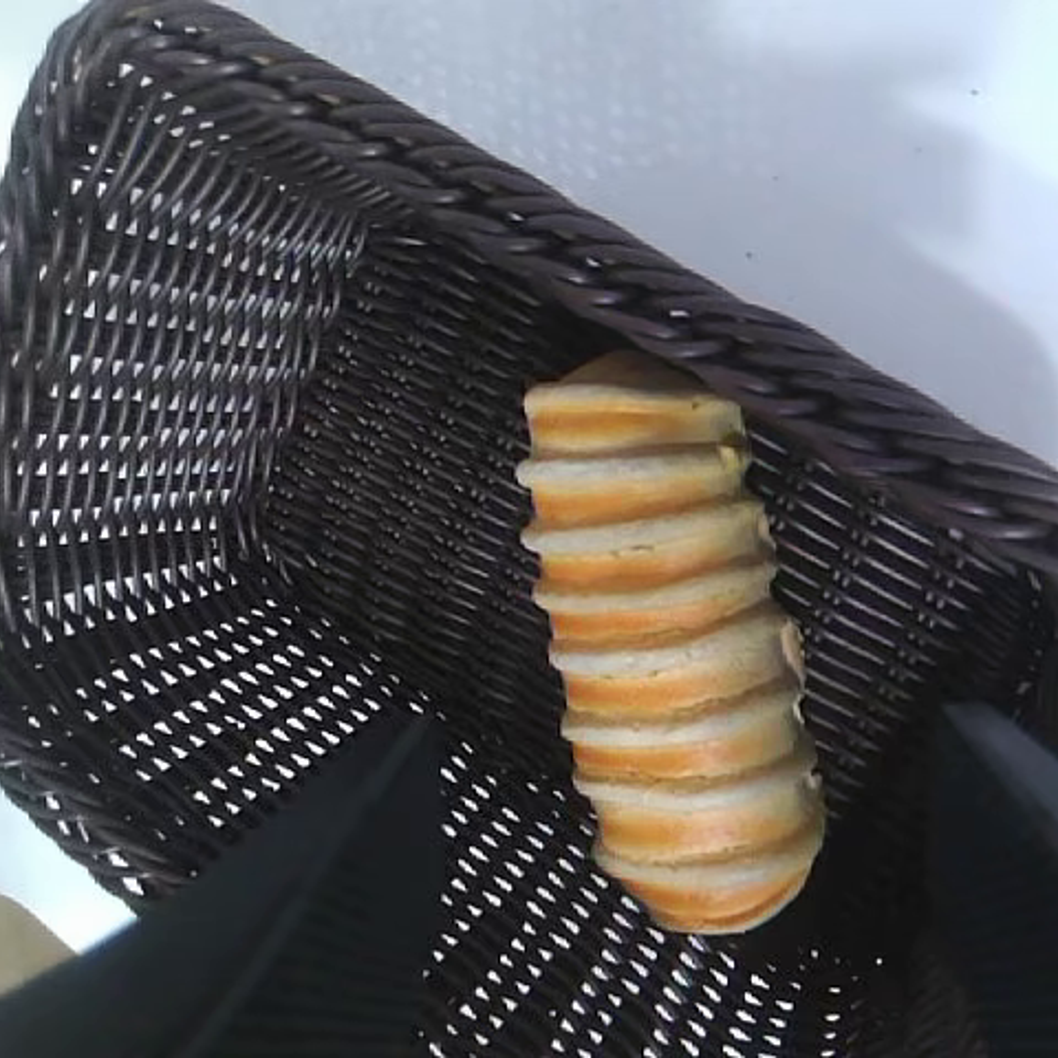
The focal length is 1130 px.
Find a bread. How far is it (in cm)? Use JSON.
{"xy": [673, 651], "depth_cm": 26.2}
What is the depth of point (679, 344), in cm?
20.9
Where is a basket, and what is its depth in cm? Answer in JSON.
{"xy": [263, 309], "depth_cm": 32.8}
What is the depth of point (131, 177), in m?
0.28
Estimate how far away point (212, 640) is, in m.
0.34
